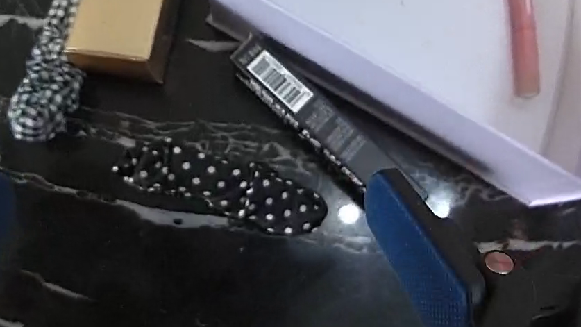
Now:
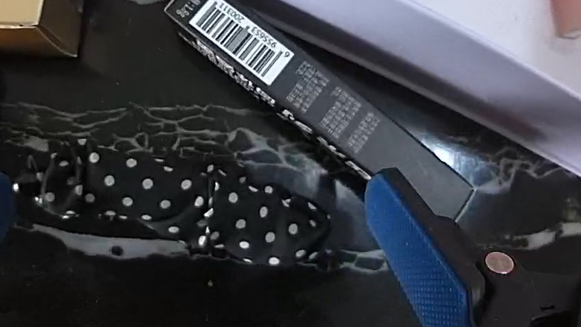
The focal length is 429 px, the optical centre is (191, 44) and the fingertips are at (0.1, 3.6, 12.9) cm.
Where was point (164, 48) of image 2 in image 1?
[223, 82]
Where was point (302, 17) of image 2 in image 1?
[323, 72]
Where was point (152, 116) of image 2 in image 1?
[212, 129]
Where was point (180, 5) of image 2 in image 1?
[241, 55]
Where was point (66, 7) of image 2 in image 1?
[160, 48]
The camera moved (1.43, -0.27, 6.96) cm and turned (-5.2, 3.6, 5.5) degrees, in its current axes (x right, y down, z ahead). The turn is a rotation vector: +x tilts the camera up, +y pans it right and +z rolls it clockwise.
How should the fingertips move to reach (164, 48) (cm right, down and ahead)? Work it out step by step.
Same point in image 1: (223, 82)
Lens distortion: small
Corrected for the turn = (223, 82) rotated by (5.2, -3.6, -5.5) degrees = (198, 41)
Shift in x = 198 - 164 = 34 px
Pixels from centre = 198 - 191 = 7 px
Depth = (focal length · move right - pixels from centre · move ahead) / shift = (429 · 1.43 - 7 · 6.96) / 34 = (613.47 - 48.72) / 34 = 564.75 / 34 = 16.6 cm
Right of the camera = (x - centre x) · depth / focal length = (164 - 191) · 16.6 / 429 = -1.0 cm
Down from the camera = (y - centre y) · depth / focal length = (48 - 44) · 16.6 / 429 = 0.2 cm
From the fingertips = (right, down, depth) - fingertips = (-1.0, 0.2, 16.6) - (0.1, 3.6, 12.9) = (-1.1, -3.4, 3.7) cm
If I closed now, would that point be between the fingertips? no
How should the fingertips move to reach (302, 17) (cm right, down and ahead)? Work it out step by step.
Same point in image 1: (323, 72)
Lens distortion: too large to triangulate
Estimated depth ≈ 13.9 cm
Right of the camera = (x - centre x) · depth / focal length = (302 - 191) · 13.9 / 429 = 3.6 cm
Down from the camera = (y - centre y) · depth / focal length = (17 - 44) · 13.9 / 429 = -0.9 cm
From the fingertips = (right, down, depth) - fingertips = (3.6, -0.9, 13.9) - (0.1, 3.6, 12.9) = (3.5, -4.5, 1.0) cm
If I closed now, would that point be between the fingertips? no
